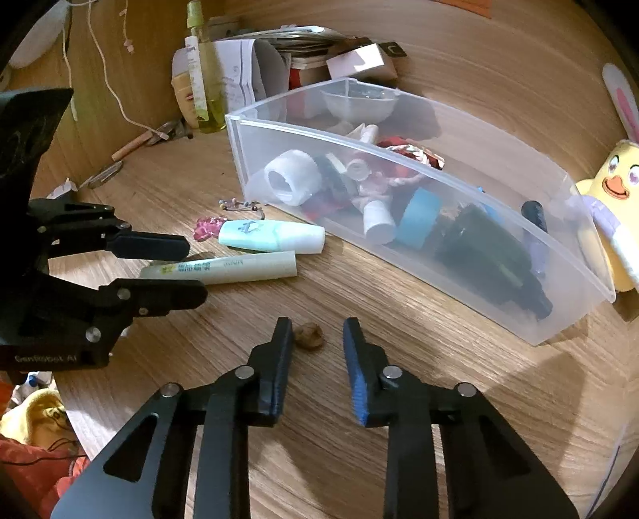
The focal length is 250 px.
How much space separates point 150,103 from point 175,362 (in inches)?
17.27

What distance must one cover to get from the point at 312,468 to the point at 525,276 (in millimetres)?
139

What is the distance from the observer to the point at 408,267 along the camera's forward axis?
0.147 metres

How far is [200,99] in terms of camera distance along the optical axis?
262mm

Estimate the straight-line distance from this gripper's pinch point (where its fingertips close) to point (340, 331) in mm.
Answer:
12

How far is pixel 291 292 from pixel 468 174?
214 mm

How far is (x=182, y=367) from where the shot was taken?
4.50 inches

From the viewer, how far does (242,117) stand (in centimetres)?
13.2

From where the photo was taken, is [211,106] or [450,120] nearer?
[450,120]

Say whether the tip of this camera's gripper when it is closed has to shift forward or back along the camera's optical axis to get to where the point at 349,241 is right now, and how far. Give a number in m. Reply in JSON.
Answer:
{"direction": "forward", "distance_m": 0.037}

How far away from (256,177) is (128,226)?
0.321 ft

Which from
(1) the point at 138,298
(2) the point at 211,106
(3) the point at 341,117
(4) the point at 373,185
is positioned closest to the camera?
(1) the point at 138,298

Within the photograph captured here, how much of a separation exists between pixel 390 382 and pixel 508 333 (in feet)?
0.375

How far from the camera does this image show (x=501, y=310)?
0.116m

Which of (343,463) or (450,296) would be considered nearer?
(343,463)

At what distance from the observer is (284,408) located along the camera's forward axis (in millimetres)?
104

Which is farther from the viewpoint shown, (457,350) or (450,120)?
(450,120)

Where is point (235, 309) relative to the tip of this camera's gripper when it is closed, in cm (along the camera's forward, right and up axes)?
(0.8, -4.7, 1.0)

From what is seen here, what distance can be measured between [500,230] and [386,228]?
0.212 feet

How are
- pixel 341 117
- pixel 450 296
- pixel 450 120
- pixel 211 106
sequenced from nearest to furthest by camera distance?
pixel 450 296 < pixel 450 120 < pixel 341 117 < pixel 211 106

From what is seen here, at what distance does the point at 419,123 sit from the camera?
7.98 inches

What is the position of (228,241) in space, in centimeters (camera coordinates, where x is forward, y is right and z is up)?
(15.7, -5.8, 1.6)

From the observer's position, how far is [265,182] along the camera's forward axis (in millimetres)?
170

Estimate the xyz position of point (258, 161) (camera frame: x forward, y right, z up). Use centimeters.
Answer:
(15.5, -3.8, 7.0)

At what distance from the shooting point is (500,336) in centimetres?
12.0

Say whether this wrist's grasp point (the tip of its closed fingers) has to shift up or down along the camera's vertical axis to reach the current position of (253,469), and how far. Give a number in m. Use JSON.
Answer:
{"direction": "down", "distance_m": 0.060}

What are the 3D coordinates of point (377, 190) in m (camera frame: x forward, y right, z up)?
(0.118, 0.032, 0.038)
